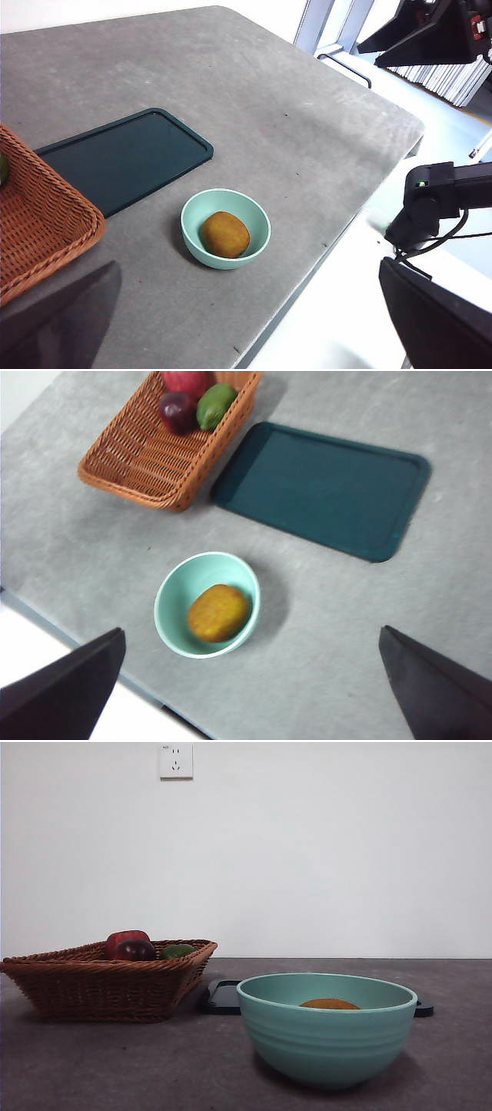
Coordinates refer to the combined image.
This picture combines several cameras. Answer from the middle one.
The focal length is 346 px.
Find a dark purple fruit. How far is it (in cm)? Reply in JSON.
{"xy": [176, 410], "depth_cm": 51.7}
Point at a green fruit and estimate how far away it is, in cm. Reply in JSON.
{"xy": [216, 403], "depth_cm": 50.6}
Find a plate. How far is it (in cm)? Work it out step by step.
Location: (323, 485)
Opposite edges: (235, 452), (413, 515)
Apparent span = √((413 - 235)² + (515 - 452)²) = 189 px
Physical span ≈ 26.8 cm
Depth = focal length · physical span / apparent span = 346 · 26.8 / 189 = 49.1 cm
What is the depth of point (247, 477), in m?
0.50
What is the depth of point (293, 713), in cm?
35.7
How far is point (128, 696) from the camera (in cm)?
41.2
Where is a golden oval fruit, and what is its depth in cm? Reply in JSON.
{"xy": [220, 613], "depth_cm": 37.7}
